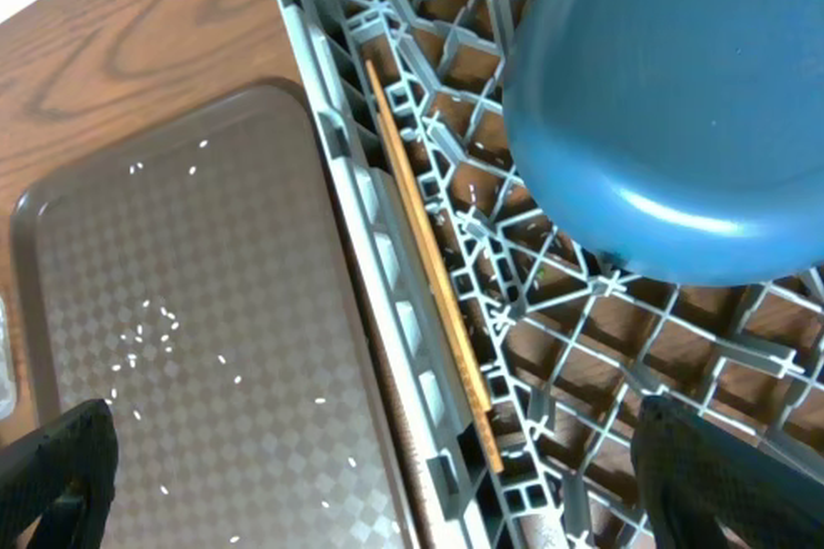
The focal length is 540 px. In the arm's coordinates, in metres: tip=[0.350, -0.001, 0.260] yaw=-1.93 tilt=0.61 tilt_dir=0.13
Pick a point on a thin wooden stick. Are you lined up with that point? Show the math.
Thin wooden stick: pixel (459, 342)
Spot straight below the gripper: (511, 343)
Offset right in the picture ≈ -0.028 m
Offset up in the picture ≈ 0.001 m
Picture right, in the arm's axes = (cos(yaw), sin(yaw)) = (cos(-1.93), sin(-1.93)) = (-0.352, -0.936)
Picture up, in the arm's axes = (-sin(yaw), cos(yaw)) = (0.936, -0.352)
Move = offset right × picture right + offset up × picture up = -0.028 × (-0.352, -0.936) + 0.001 × (0.936, -0.352) = (0.011, 0.026) m
Target = tip + move = (0.350, -0.001) + (0.011, 0.026) = (0.361, 0.025) m
Distance to move = √(0.011² + 0.026²) = 0.028 m
Lined up (within 0.02 m)? 0.028 ≥ 0.02, so no
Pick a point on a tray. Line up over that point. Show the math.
Tray: pixel (192, 321)
Spot straight below the gripper: (511, 343)
Offset right in the picture ≈ -0.241 m
Offset up in the picture ≈ 0.009 m
Picture right, in the arm's axes = (cos(yaw), sin(yaw)) = (cos(-1.93), sin(-1.93)) = (-0.352, -0.936)
Picture up, in the arm's axes = (-sin(yaw), cos(yaw)) = (0.936, -0.352)
Move = offset right × picture right + offset up × picture up = -0.241 × (-0.352, -0.936) + 0.009 × (0.936, -0.352) = (0.093, 0.222) m
Target = tip + move = (0.350, -0.001) + (0.093, 0.222) = (0.443, 0.221) m
Distance to move = √(0.093² + 0.222²) = 0.241 m
Already lined up (within 0.02 m)? 0.241 ≥ 0.02, so no
